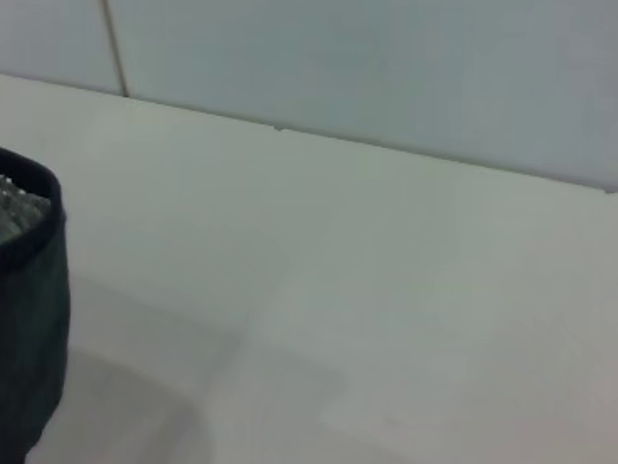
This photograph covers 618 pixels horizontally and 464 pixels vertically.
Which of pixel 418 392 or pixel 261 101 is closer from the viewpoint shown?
pixel 418 392

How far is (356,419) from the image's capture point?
0.266m

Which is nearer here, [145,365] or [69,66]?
[145,365]

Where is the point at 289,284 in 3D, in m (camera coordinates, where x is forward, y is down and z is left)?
(0.310, 0.016, 0.006)

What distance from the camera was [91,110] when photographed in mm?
397

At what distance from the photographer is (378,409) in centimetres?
26.8

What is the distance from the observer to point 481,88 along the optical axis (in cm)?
33.5

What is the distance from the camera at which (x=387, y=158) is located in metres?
0.354

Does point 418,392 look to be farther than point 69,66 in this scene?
No

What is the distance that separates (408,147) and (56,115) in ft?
0.456

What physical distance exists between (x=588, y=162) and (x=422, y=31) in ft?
0.230

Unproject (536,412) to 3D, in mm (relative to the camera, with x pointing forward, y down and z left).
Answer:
(263, 46, -58)

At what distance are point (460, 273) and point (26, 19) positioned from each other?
0.213 metres

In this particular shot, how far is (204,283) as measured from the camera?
31.2 centimetres

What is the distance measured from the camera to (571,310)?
292mm

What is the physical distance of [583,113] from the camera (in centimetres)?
32.4

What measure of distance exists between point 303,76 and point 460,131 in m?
0.061

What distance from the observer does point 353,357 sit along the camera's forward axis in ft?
0.929

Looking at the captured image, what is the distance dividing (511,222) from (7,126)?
0.198m

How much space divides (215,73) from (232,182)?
52 mm

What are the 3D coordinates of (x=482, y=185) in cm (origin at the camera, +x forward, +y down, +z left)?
(34.0, -1.5, -5.8)
